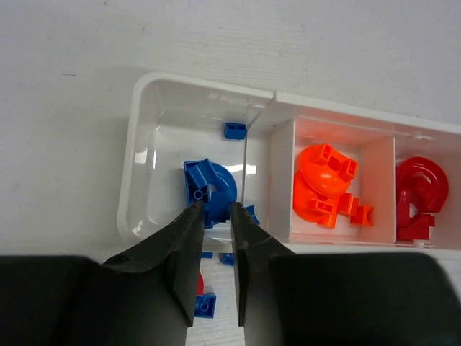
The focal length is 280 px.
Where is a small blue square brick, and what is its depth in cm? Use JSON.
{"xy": [234, 130], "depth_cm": 21.6}
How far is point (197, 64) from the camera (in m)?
0.23
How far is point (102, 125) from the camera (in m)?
0.20
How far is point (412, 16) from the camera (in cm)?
29.5
